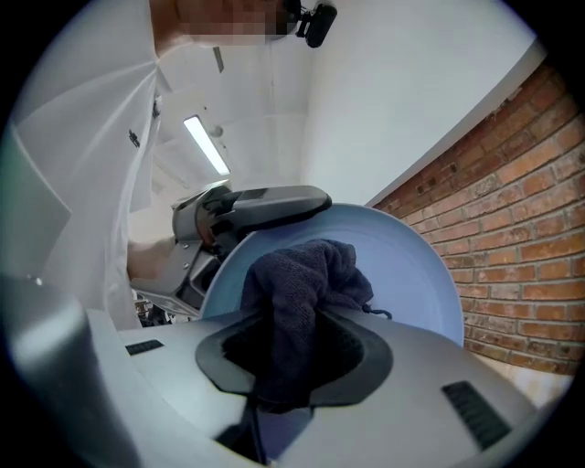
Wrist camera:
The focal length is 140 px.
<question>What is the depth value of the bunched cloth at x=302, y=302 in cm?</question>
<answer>Estimated at 8.6 centimetres.</answer>
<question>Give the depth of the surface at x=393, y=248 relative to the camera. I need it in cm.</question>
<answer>Roughly 14.3 centimetres.</answer>
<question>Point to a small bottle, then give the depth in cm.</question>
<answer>This photo doesn't show any small bottle.</answer>
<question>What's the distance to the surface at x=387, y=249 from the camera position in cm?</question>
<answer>Its depth is about 14.6 centimetres.</answer>
